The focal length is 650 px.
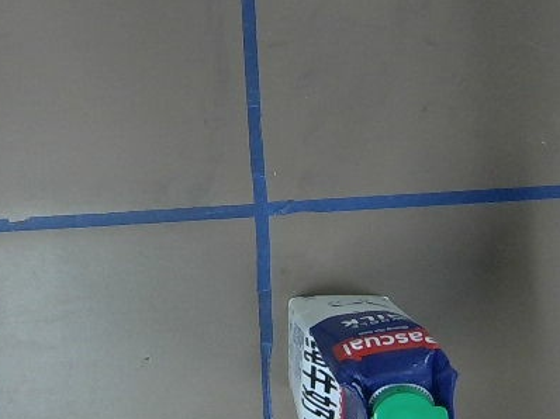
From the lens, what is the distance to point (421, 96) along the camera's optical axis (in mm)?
491

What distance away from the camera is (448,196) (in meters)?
0.50

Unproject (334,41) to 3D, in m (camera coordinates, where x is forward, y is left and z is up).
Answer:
(0.485, -0.039, 0.123)

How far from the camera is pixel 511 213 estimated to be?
1.644 feet

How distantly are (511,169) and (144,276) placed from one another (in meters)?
0.29

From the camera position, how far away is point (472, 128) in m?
0.49

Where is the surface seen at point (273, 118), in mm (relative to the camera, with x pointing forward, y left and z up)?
(486, 5, 67)

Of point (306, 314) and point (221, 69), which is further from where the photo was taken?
point (221, 69)

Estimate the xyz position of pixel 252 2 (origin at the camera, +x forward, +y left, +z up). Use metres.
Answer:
(0.479, 0.020, 0.151)

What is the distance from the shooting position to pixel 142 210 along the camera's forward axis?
1.590 feet

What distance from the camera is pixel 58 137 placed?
47.8 cm

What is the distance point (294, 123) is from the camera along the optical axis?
48.7 cm

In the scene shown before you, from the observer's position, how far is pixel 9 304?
0.48m

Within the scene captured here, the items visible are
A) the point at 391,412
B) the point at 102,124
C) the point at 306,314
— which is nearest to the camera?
the point at 391,412

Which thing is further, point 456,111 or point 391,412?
point 456,111

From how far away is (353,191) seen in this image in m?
0.49

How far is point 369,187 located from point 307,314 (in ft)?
0.39

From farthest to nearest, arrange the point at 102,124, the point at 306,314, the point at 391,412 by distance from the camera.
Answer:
the point at 102,124
the point at 306,314
the point at 391,412

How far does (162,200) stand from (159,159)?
0.100 feet

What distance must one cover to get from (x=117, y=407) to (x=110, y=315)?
7.3 centimetres

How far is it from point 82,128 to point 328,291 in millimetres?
222

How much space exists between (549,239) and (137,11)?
35.0 centimetres

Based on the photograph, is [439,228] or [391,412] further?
[439,228]
